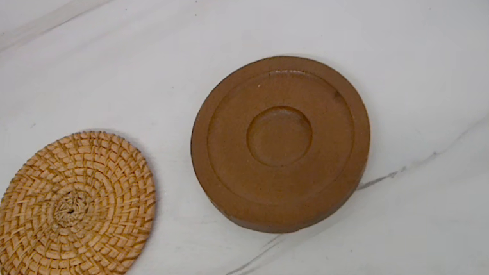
Give your best guess for how wide the brown wooden disc at (281,127) is. Tell me briefly. -> About 10.8 cm across.
